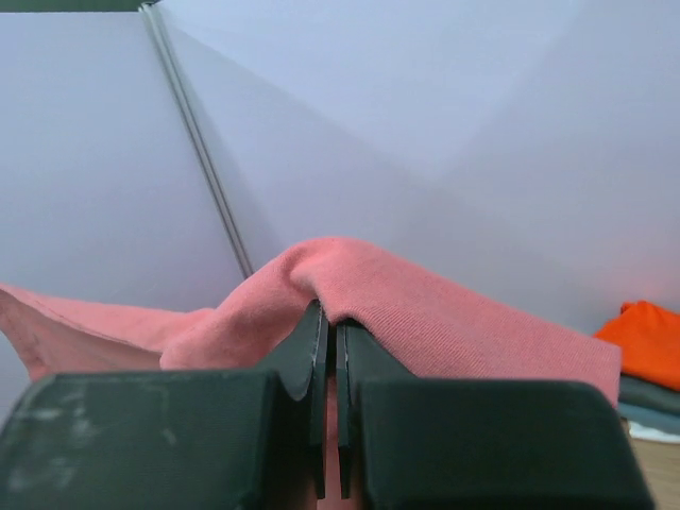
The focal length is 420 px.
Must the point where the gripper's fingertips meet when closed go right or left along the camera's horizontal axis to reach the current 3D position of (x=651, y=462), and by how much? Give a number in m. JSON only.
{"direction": "right", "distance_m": 0.481}

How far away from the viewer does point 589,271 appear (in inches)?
33.16

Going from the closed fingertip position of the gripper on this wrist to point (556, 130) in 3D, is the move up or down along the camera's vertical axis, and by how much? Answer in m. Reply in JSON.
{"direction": "up", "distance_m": 0.244}

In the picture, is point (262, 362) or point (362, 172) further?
point (362, 172)

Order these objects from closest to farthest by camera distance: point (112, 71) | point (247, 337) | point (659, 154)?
point (247, 337), point (659, 154), point (112, 71)

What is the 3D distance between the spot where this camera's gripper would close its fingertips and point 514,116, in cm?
75.5

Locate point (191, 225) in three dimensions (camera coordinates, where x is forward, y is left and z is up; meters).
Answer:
(1.144, 0.413, 0.079)

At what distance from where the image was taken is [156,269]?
41.45 inches

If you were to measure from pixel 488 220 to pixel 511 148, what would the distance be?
0.527ft

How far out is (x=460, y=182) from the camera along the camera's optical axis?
34.65 inches

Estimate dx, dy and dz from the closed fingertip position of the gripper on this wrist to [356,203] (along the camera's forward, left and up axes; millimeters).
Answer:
(875, -39, 143)

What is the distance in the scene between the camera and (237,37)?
0.958m

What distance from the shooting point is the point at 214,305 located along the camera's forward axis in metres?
1.210

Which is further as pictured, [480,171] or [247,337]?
[480,171]

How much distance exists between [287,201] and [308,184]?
0.092 m

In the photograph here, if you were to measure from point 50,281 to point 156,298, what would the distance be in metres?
0.250

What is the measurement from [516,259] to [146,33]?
103.0 centimetres

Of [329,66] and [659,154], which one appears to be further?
[329,66]

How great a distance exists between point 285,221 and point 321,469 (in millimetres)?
1110

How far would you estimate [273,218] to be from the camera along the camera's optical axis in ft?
3.866

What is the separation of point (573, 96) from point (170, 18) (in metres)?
0.931

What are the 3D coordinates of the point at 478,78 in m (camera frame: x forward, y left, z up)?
(0.769, -0.255, 0.328)

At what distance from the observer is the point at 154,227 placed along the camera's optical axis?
3.433 feet

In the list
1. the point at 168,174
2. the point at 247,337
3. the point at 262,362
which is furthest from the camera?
the point at 168,174

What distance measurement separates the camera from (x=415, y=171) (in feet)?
2.999

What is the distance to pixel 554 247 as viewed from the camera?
85.2 cm

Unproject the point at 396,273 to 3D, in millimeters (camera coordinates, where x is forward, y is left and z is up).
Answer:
(137, -18, -6)
